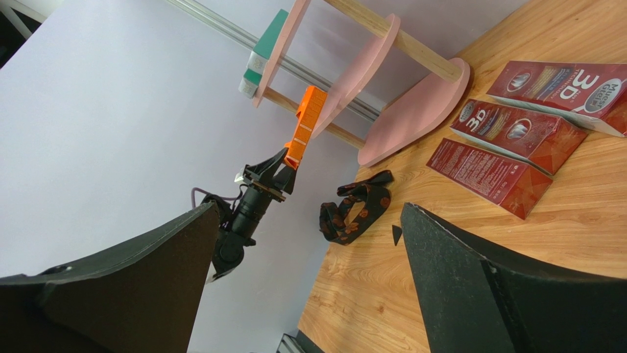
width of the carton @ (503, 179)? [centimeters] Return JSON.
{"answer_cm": 5.5}
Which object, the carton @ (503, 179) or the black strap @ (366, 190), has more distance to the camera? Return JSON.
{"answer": "black strap"}
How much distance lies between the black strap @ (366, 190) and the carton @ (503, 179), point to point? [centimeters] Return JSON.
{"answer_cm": 37.6}
